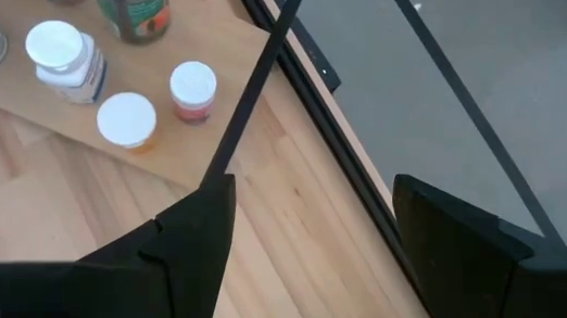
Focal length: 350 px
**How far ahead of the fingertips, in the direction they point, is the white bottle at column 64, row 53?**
17.9 centimetres

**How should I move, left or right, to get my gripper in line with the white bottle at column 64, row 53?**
Left

